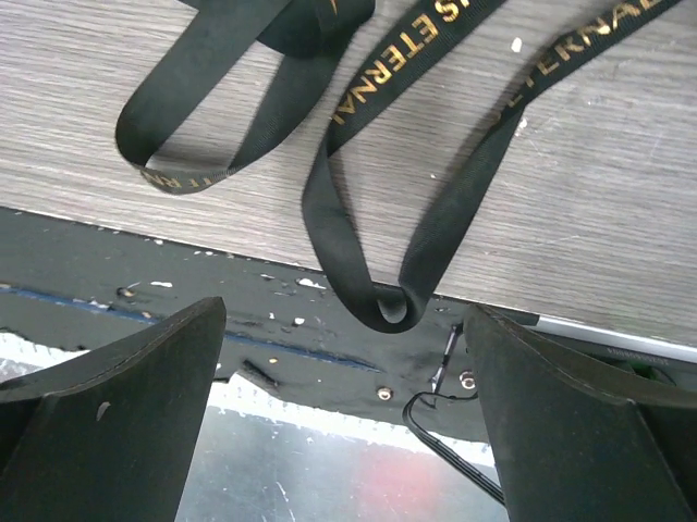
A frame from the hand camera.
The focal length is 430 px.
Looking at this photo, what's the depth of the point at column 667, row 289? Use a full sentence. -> Looking through the camera, the point at column 667, row 289 is about 8.6in away.
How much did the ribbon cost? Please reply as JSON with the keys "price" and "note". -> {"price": null, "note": "The photo doesn't show what the ribbon cost, so I can't tell."}
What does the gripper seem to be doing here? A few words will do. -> Apparently reaching for a ribbon loop.
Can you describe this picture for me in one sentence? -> Black ribbon with gold lettering lies in loops on a grey wood-grain surface and hangs over its edge between two dark gripper fingers, with a scuffed dark strip and a shiny metallic surface below.
